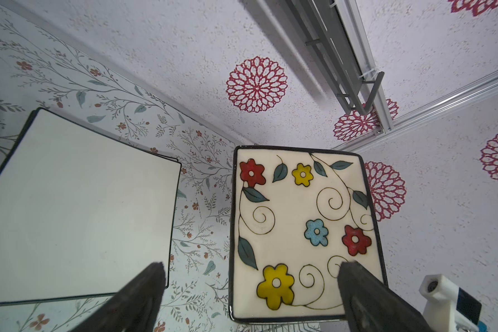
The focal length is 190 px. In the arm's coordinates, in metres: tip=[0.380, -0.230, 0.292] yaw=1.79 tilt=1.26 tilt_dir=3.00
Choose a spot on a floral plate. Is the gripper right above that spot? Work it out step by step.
Floral plate: pixel (304, 224)
Where the gripper would land: (92, 298)
Gap right in the image ≈ 0.168 m
Gap up in the image ≈ 0.079 m
Image right, in the arm's axes = (cos(yaw), sin(yaw)) = (cos(1.79), sin(1.79)) = (-0.217, 0.976)
Image up, in the arm's axes = (-sin(yaw), cos(yaw)) = (-0.976, -0.217)
Move = gap right × image right + gap up × image up = 0.168 × (-0.217, 0.976) + 0.079 × (-0.976, -0.217) = (-0.114, 0.147) m
Target = tip + move = (0.380, -0.230) + (-0.114, 0.147) = (0.266, -0.083) m
Length of the move = √((-0.114)² + 0.147²) = 0.186 m
Lined up (within 0.02 m)? 0.186 ≥ 0.02, so no
